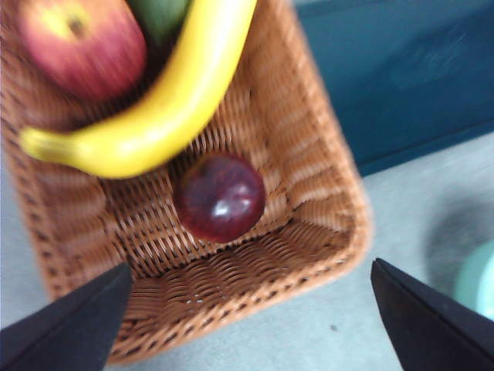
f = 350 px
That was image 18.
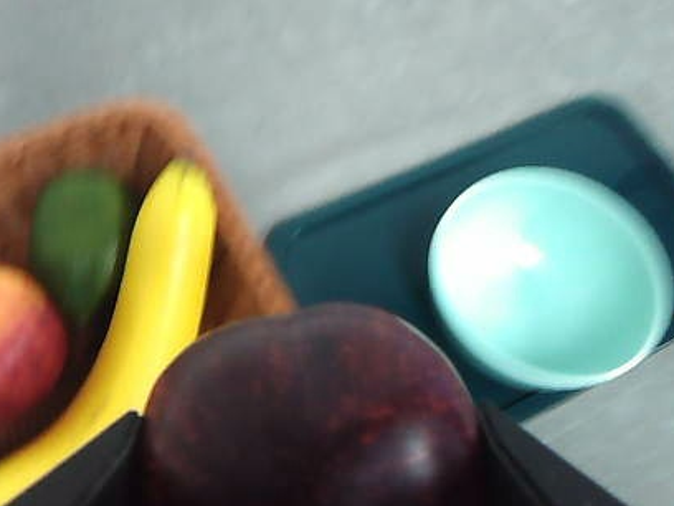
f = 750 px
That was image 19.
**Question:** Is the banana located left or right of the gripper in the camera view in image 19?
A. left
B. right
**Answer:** A. left

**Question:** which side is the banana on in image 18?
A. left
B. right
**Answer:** A. left

